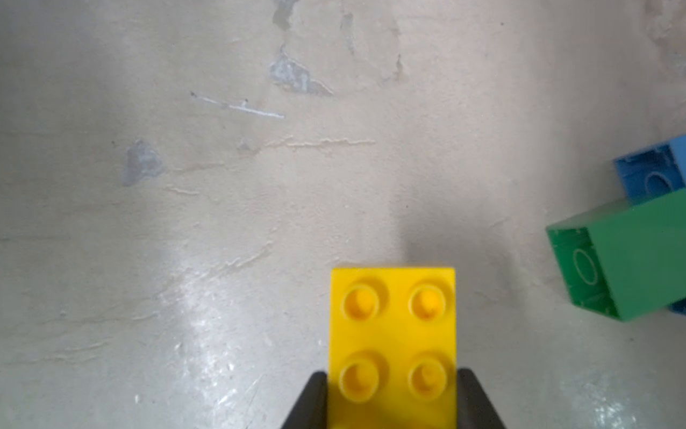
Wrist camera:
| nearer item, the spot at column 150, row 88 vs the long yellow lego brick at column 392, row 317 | long yellow lego brick at column 392, row 317 |
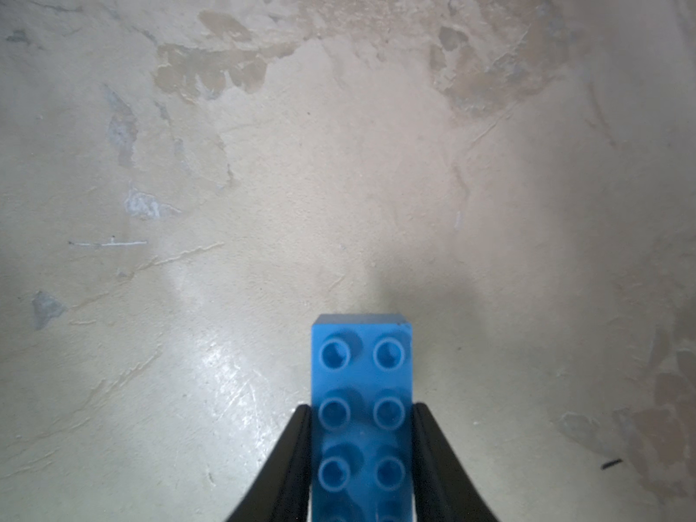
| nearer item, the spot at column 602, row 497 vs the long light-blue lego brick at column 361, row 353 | long light-blue lego brick at column 361, row 353 |
